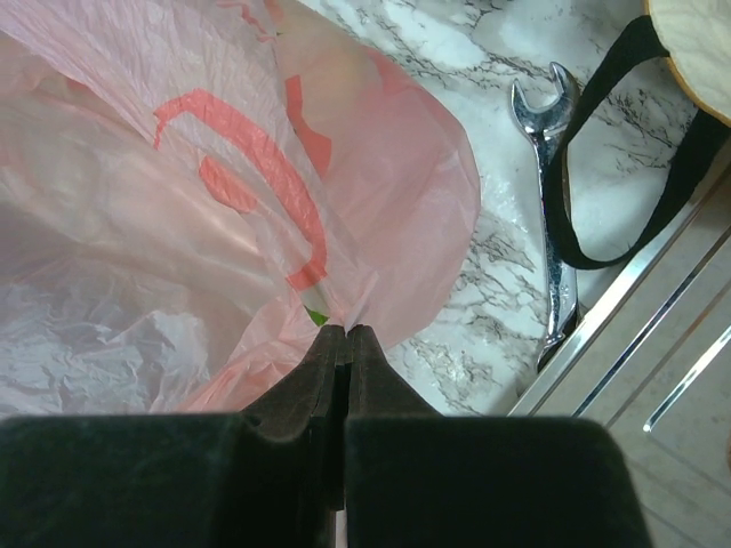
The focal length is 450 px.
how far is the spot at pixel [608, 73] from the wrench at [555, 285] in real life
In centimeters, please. 14.2 cm
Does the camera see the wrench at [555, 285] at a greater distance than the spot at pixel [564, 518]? yes
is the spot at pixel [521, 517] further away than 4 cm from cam no
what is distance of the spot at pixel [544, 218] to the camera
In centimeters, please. 30.7 cm
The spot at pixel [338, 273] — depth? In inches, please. 5.6 in
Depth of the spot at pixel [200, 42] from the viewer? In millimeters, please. 137 mm
